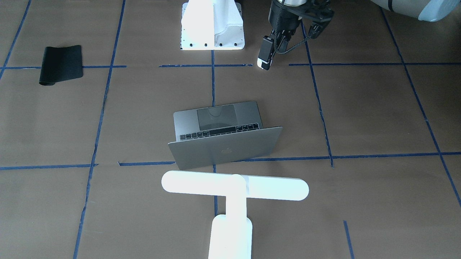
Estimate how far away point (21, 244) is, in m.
0.709
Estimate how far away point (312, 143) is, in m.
0.880
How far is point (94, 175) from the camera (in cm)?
80.2
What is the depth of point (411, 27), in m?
1.131
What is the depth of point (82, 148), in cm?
83.8
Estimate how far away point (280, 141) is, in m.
0.877
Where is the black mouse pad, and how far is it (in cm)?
(62, 63), 97.0 cm
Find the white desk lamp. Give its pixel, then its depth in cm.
(231, 232), 42.3 cm
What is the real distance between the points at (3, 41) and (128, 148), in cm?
72.6
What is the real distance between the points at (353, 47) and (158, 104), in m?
0.851
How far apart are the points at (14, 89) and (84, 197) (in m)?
0.518
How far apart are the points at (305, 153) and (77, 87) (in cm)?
86.8
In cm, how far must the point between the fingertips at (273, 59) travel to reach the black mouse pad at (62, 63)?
82.8
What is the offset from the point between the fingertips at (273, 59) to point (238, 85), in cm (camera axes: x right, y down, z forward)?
-8.5, 1.7, 29.0
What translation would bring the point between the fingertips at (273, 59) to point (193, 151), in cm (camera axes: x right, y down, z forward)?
-21.7, 25.0, 1.3
